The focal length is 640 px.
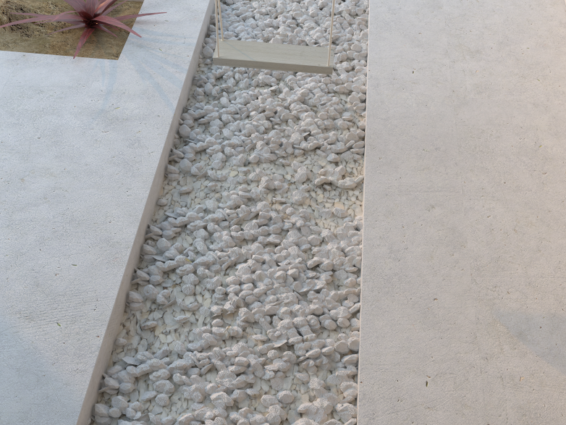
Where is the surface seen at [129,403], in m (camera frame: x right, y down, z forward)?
(-0.49, 0.61, 1.99)

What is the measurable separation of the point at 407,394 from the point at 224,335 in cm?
64

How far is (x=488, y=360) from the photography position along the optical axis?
6.80 feet

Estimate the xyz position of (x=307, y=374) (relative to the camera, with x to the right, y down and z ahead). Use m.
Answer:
(0.08, 0.54, 2.09)

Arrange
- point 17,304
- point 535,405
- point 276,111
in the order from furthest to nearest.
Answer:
point 276,111
point 17,304
point 535,405

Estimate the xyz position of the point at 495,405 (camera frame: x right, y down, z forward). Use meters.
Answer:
(0.67, 0.61, 1.96)

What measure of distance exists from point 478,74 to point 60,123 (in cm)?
194

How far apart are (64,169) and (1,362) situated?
0.87m

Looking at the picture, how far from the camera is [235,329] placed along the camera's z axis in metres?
2.18

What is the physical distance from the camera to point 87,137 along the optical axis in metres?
2.70

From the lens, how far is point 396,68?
3.17 m

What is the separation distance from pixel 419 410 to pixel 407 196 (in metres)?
0.94

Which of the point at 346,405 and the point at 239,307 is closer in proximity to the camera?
the point at 346,405

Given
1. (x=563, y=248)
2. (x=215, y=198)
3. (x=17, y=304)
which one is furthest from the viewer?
(x=215, y=198)

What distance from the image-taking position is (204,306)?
2246 millimetres

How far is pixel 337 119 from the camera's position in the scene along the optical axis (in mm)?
2960

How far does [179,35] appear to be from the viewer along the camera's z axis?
321 centimetres

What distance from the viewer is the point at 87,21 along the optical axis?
3227 mm

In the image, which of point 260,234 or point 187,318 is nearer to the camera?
point 187,318

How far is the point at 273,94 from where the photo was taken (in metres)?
3.10

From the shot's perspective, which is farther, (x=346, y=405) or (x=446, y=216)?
(x=446, y=216)

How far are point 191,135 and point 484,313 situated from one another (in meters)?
1.45

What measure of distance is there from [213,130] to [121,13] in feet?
3.21
